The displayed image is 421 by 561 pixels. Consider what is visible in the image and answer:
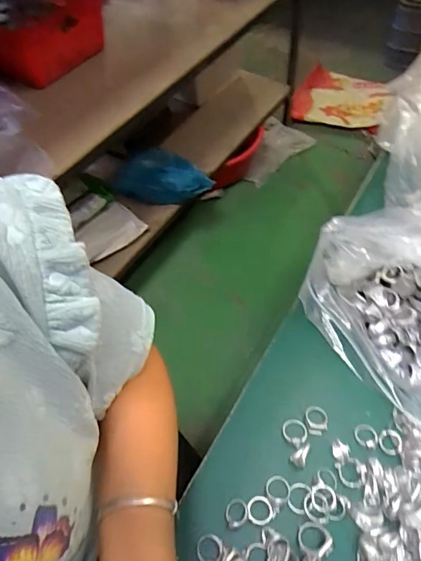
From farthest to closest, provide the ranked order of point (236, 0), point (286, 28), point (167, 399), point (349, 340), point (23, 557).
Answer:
1. point (286, 28)
2. point (236, 0)
3. point (349, 340)
4. point (167, 399)
5. point (23, 557)

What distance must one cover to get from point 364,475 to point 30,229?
34.9 centimetres

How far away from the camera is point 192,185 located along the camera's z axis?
1.231m

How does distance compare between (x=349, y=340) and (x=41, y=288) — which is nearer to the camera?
(x=41, y=288)

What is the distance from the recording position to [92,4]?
110.2cm

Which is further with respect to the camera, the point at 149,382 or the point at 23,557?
the point at 149,382

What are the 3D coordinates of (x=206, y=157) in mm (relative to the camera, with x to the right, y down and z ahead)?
(-13, -398, 1347)

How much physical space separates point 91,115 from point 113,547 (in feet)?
3.071

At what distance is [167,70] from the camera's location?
1.015m

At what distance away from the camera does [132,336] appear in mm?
349

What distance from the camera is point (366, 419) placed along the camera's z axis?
0.423 metres

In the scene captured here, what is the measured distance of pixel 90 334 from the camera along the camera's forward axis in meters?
0.259

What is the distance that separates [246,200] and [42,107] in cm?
79.7

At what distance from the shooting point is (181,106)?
156.7 cm

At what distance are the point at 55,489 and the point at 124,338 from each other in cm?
12.3

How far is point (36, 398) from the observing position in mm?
256

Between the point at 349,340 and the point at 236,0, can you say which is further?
the point at 236,0

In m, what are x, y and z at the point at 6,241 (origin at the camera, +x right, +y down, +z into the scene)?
(-0.110, -0.021, 0.225)

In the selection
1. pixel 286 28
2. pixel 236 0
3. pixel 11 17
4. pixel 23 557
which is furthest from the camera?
pixel 286 28

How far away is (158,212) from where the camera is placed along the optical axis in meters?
1.270

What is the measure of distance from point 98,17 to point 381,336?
1.128 metres

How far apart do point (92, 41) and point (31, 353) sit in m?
1.105

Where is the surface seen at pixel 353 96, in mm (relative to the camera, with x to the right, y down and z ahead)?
(606, -782, 1763)
